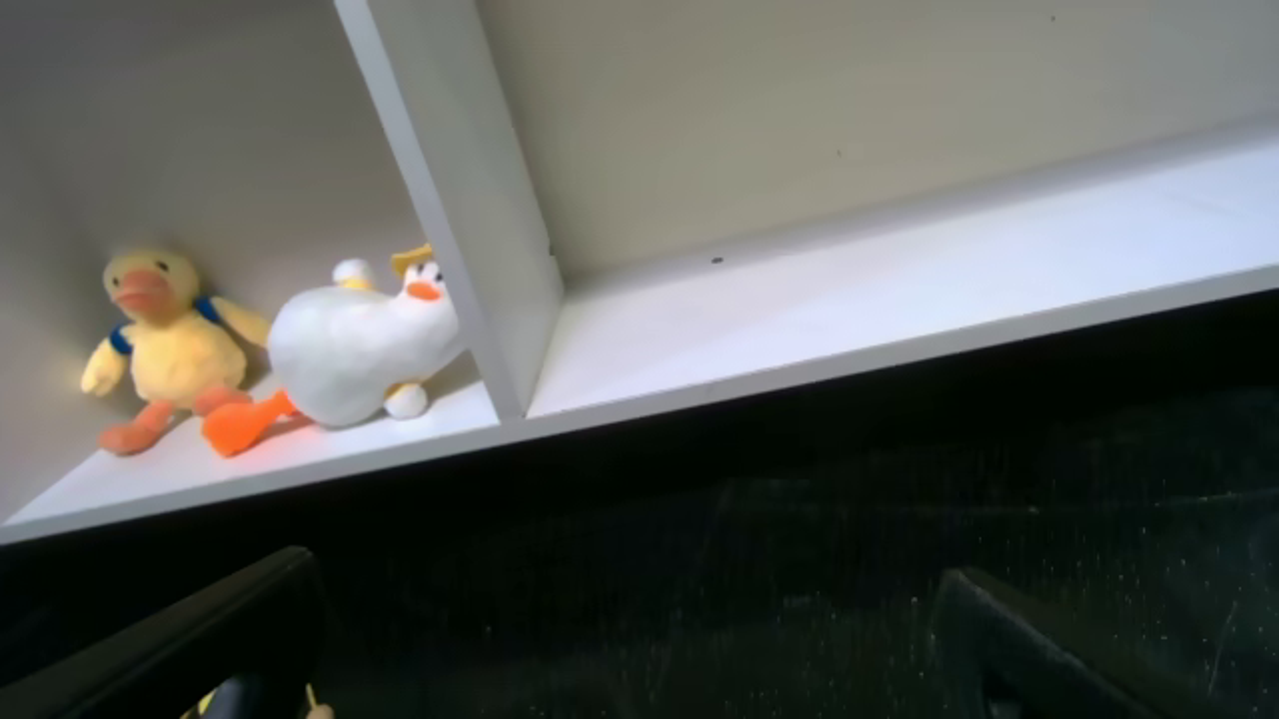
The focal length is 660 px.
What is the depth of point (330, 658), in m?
0.342
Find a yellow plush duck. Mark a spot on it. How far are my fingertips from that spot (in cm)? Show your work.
Where the fingertips would meet: pixel (638, 567), depth ≈ 9.9 cm
Yellow plush duck: pixel (184, 356), depth ≈ 41.4 cm
Ahead = object depth - fingertip depth = 41.4 - 9.9 = 31.5 cm
Right of the fingertips ≈ -28.8 cm
Down from the fingertips ≈ -3.7 cm
Straight-line distance = sqrt(ahead^2 + right^2 + down^2) = sqrt(31.5^2 + (-28.8)^2 + (-3.7)^2) = 42.8 cm
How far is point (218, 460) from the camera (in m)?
0.364
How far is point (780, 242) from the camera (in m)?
0.450
